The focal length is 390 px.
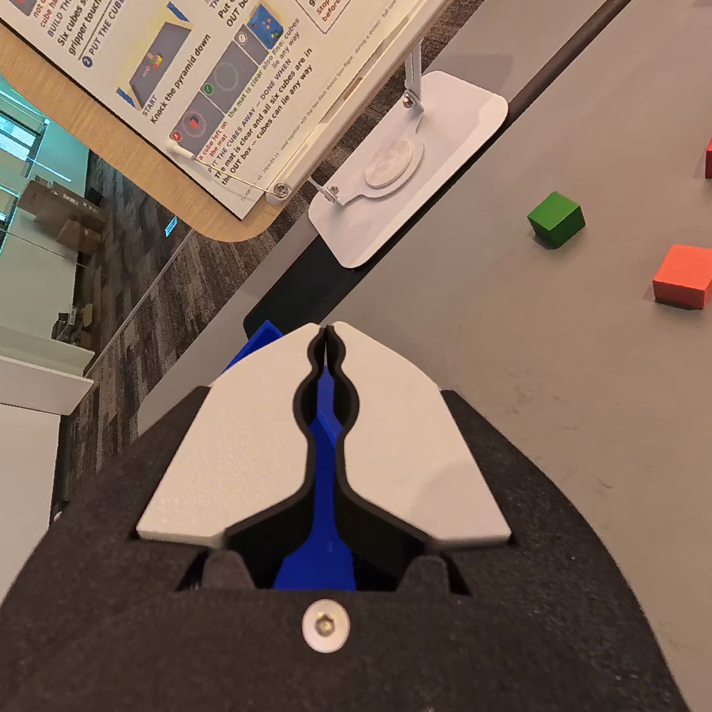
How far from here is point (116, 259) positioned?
145.11 inches

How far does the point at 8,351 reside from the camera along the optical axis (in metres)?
2.771

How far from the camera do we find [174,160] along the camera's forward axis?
304 millimetres

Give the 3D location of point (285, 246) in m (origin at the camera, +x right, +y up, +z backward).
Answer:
(-0.101, 0.156, -0.540)

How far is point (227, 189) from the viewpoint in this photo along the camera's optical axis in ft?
1.053

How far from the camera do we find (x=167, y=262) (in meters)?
2.794

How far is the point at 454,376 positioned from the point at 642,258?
5.84 inches

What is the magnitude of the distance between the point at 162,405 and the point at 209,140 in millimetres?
437

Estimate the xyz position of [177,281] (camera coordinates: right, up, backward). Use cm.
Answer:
(-121.1, 51.3, -255.3)

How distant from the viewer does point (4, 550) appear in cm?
215.1

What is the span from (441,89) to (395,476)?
1.651 feet

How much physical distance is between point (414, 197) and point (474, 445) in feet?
1.262

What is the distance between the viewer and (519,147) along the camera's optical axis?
1.192 ft

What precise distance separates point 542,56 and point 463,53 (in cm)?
10.9

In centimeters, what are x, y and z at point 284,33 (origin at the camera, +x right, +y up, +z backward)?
(-5.3, 23.7, -27.9)

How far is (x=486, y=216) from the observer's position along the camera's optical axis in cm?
36.1

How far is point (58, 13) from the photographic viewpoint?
0.248 meters

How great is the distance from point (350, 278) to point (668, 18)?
33.0 cm
